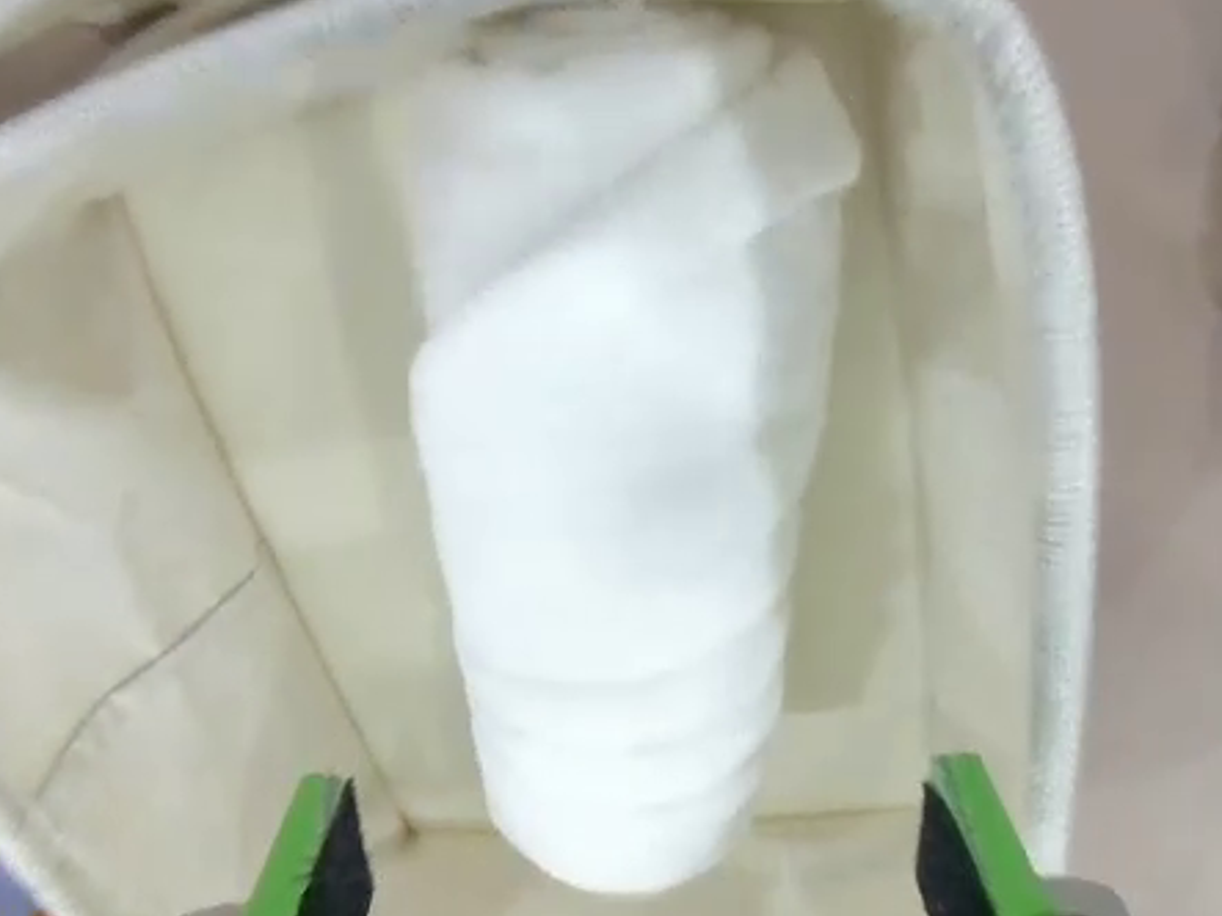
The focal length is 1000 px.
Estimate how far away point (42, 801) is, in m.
0.20
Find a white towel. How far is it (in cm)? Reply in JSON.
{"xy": [619, 442], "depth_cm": 18.4}
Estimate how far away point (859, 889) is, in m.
0.30
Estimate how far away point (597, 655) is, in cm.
21.3
